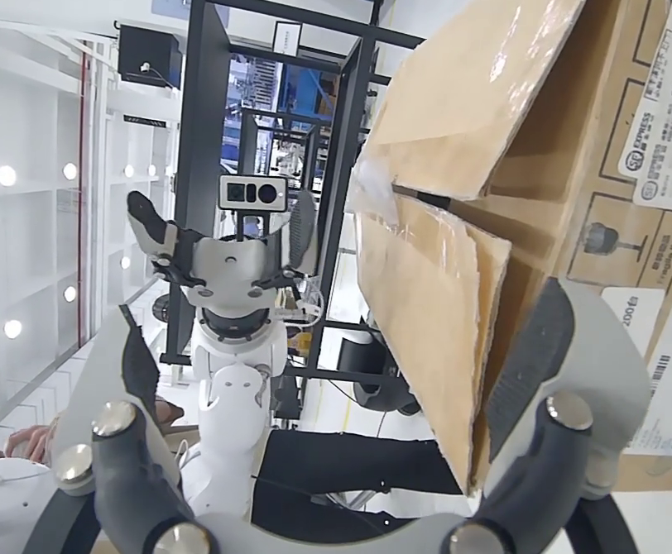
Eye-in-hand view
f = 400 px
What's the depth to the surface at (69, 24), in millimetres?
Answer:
3055
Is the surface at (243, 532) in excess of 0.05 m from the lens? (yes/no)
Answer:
yes
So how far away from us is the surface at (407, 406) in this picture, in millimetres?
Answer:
1606
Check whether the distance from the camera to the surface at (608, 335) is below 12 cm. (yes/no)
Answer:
yes
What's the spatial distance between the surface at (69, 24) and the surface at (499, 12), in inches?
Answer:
161.1
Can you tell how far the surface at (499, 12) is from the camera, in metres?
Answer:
0.178
